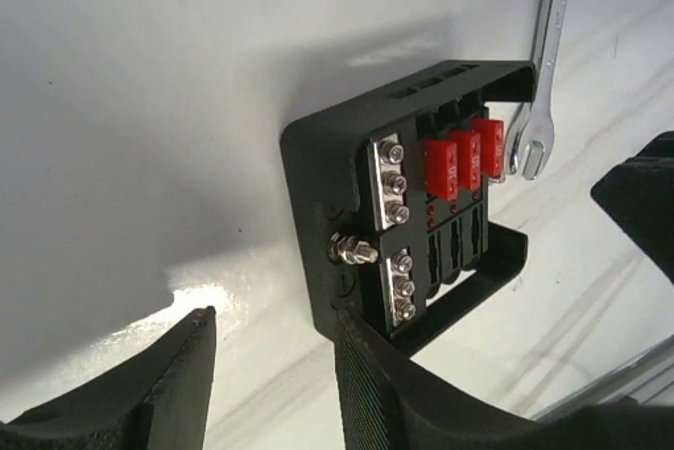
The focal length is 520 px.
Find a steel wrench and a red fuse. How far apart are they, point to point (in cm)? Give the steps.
Steel wrench: pixel (530, 133), depth: about 23.7 cm
Red fuse: pixel (439, 153), depth: about 16.0 cm
Difference in the image plane: about 7.1 cm
Depth difference = 23.7 - 16.0 = 7.7 cm
Straight-line distance = sqrt(difference in the image plane^2 + depth difference^2) = sqrt(7.1^2 + 7.7^2) = 10.5 cm
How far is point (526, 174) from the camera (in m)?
0.252
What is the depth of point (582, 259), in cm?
32.8
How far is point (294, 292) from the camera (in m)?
0.187
